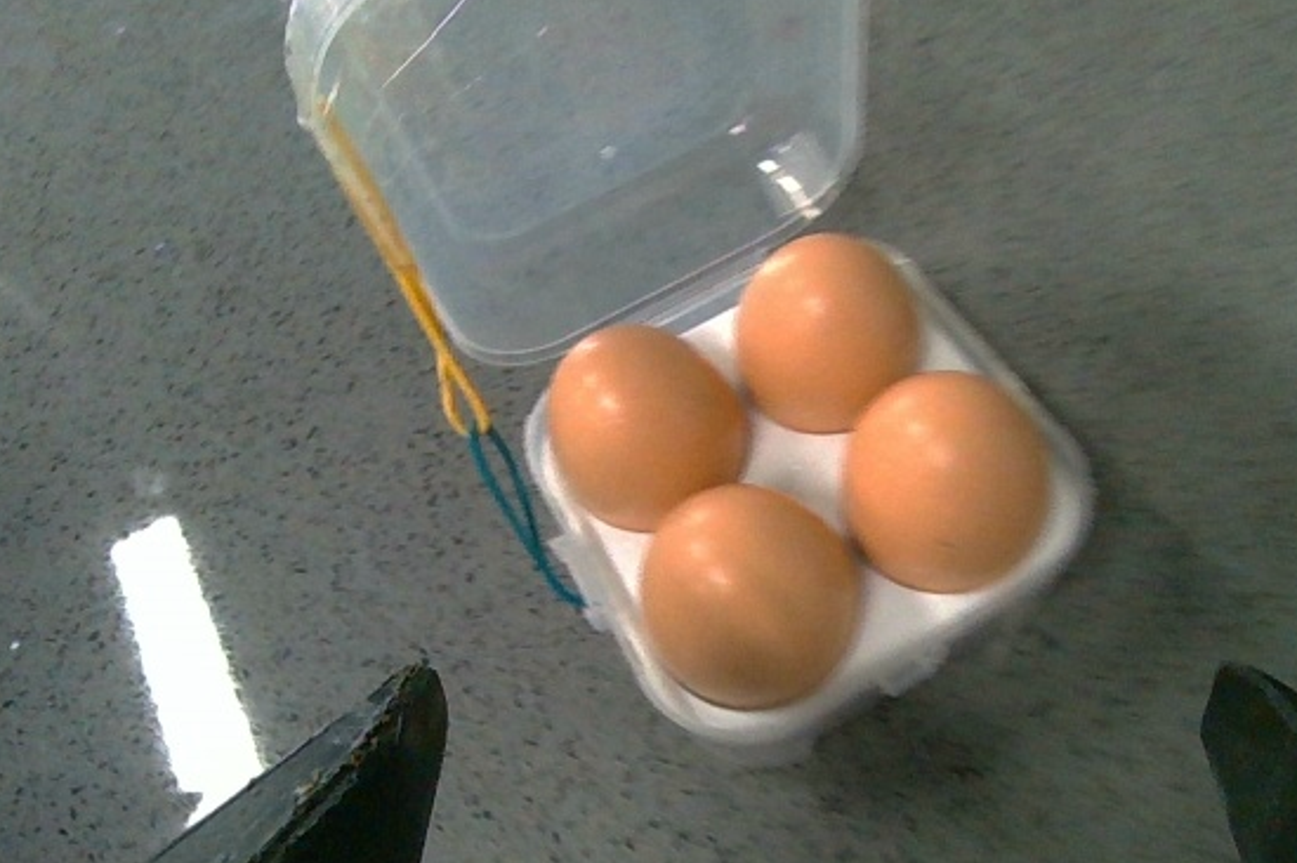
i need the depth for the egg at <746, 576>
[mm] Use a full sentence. The depth of the egg at <746, 576> is 167 mm.
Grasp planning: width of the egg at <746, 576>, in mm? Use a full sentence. Edge to edge, the egg at <746, 576> spans 41 mm.
